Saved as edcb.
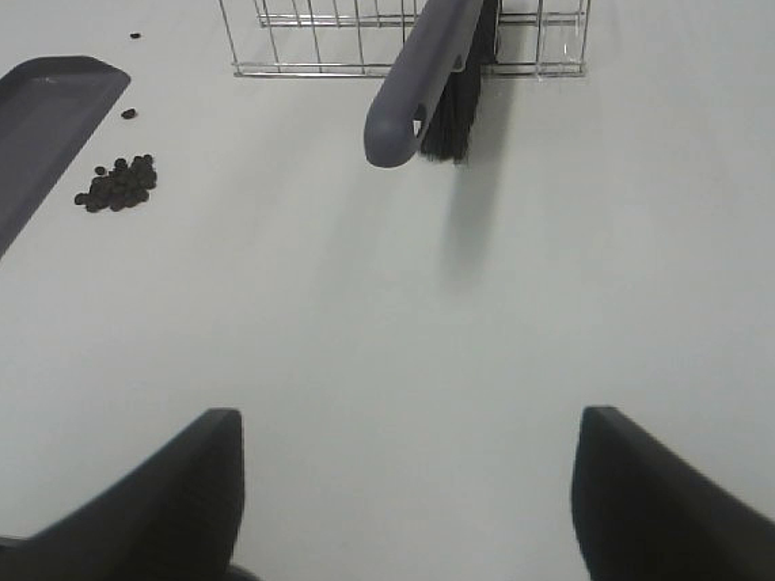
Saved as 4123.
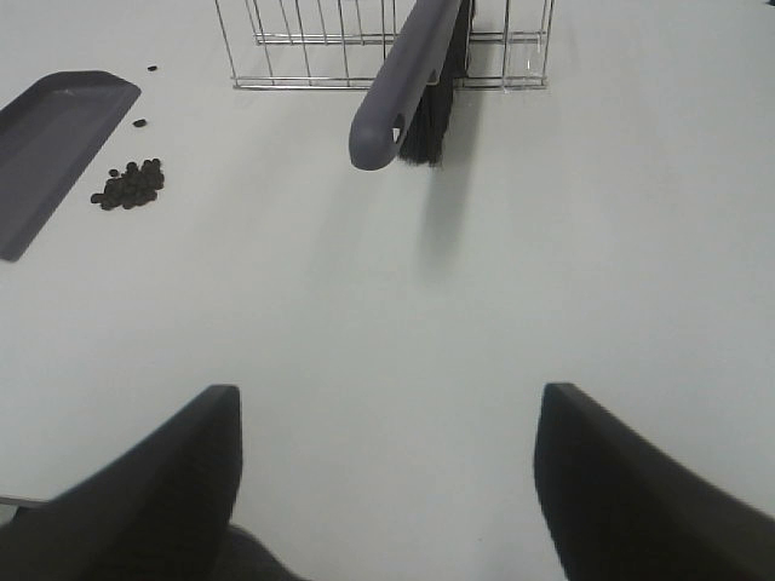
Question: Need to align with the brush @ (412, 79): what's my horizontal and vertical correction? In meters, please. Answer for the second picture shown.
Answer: 0.020 m right; 0.049 m up

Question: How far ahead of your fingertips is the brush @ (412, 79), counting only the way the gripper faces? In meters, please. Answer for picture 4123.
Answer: 0.278 m

